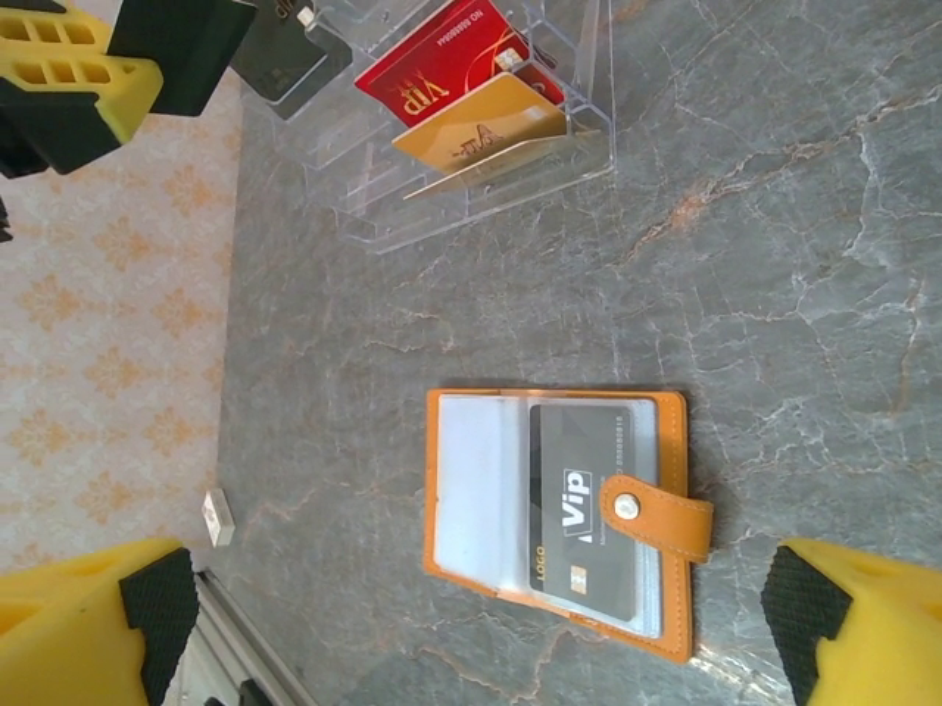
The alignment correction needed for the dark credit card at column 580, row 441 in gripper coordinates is 4.5cm to the right and 7.4cm down.
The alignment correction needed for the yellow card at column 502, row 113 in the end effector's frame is 1.1cm to the right and 5.5cm up.
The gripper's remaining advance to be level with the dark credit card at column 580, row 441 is 13.9cm.
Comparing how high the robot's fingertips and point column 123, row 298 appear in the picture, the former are lower.
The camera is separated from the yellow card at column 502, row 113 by 25.6cm.
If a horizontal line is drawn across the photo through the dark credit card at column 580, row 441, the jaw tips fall below it.
